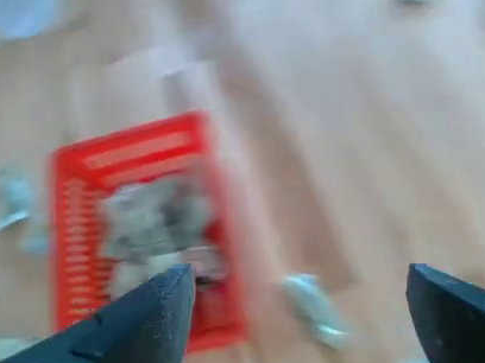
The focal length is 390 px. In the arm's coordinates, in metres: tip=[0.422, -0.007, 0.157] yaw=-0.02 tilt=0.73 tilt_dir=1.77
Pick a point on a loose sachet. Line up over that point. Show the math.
Loose sachet: pixel (313, 309)
Going straight down, the gripper lands at: (330, 321)
Gap right in the picture ≈ -0.011 m
Gap up in the picture ≈ 0.009 m
Picture right, in the arm's axes = (cos(yaw), sin(yaw)) = (cos(-0.02), sin(-0.02)) = (1.000, -0.020)
Picture up, in the arm's axes = (-sin(yaw), cos(yaw)) = (0.020, 1.000)
Move = gap right · picture right + gap up · picture up = -0.011 · (1.000, -0.020) + 0.009 · (0.020, 1.000) = (-0.011, 0.009) m
Goal = tip + move = (0.422, -0.007) + (-0.011, 0.009) = (0.411, 0.002) m
Distance to move = √((-0.011)² + 0.009²) = 0.014 m
Lined up already (within 0.02 m)? 0.014 < 0.02, so yes
